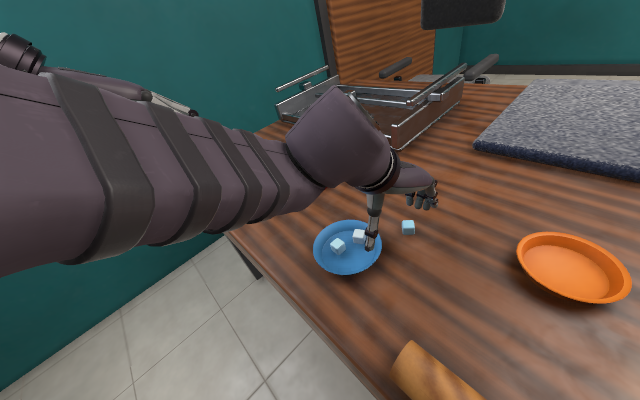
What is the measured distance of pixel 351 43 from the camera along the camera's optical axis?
182.7 centimetres

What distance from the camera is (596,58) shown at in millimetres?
2382

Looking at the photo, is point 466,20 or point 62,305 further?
point 466,20

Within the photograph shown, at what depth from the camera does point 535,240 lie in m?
0.418

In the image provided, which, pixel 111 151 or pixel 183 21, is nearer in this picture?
pixel 111 151

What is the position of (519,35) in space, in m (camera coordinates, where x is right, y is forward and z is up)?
(2.221, 2.681, 1.832)

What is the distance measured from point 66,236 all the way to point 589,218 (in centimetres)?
68.9

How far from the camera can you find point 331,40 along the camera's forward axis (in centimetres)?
174.0

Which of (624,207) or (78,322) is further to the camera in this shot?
(78,322)

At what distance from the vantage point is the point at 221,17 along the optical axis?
50.42 inches

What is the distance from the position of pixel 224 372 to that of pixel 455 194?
1184 millimetres

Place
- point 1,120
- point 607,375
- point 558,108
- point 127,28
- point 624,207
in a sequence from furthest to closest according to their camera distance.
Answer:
point 127,28 > point 558,108 > point 624,207 > point 607,375 > point 1,120

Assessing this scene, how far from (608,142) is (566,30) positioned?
3058mm

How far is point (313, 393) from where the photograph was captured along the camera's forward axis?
94.0cm

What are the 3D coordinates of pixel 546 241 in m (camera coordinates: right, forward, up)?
(0.393, 0.418, -0.072)

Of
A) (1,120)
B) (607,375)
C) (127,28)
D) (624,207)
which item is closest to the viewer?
(1,120)

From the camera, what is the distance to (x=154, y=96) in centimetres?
31.4

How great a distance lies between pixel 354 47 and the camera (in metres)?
1.860

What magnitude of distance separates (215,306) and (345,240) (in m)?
1.137

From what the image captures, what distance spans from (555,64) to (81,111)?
154.25 inches

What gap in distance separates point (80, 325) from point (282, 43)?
6.714ft

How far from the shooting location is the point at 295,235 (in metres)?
0.574

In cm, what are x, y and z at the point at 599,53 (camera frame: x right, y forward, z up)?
(273.0, 235.2, 143.1)
